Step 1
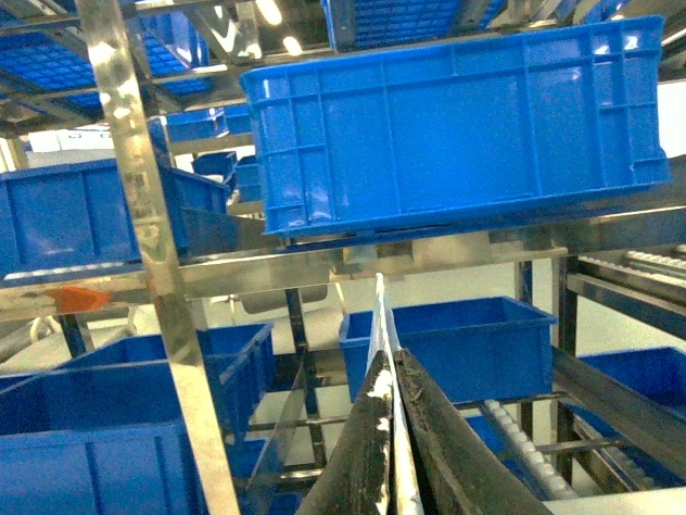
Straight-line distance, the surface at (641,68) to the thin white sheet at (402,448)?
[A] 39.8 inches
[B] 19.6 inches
[B] 19.6 inches
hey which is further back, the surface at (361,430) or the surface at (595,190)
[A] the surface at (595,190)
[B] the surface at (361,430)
[A] the surface at (595,190)
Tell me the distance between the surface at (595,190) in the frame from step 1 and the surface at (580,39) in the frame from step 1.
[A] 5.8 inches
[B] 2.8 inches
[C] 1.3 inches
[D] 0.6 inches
[A] 5.8 inches
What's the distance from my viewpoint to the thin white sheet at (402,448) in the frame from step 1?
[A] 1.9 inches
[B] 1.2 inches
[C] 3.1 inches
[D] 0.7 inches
[C] 3.1 inches
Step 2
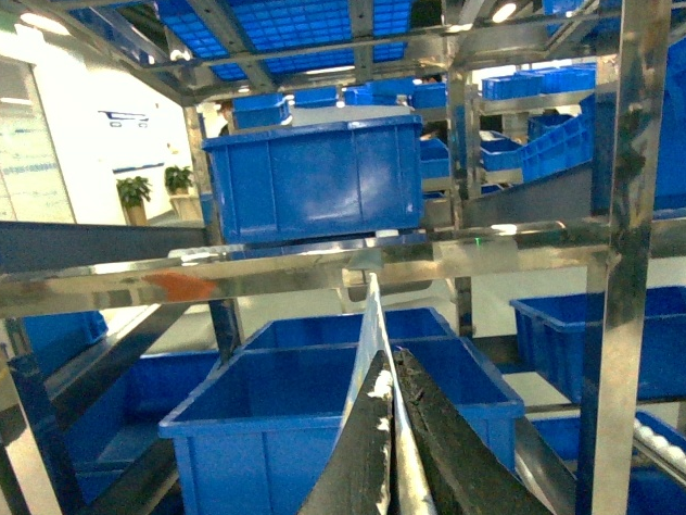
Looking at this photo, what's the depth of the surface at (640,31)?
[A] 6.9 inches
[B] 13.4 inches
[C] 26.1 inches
[B] 13.4 inches
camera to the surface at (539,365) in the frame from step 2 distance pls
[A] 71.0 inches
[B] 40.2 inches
[B] 40.2 inches
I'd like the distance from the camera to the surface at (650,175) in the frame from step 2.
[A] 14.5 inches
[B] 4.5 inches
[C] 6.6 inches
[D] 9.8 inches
[A] 14.5 inches
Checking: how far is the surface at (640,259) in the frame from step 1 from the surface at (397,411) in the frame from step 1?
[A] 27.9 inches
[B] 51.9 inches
[B] 51.9 inches
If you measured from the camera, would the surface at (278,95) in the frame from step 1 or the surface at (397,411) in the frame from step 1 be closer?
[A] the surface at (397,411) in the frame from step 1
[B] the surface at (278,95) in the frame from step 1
[A] the surface at (397,411) in the frame from step 1
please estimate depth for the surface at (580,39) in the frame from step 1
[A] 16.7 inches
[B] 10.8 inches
[A] 16.7 inches
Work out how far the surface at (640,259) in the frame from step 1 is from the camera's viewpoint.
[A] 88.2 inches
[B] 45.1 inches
[B] 45.1 inches
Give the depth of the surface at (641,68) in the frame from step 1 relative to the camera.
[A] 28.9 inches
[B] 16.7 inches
[B] 16.7 inches
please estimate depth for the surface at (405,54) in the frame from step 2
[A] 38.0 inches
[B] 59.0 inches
[A] 38.0 inches
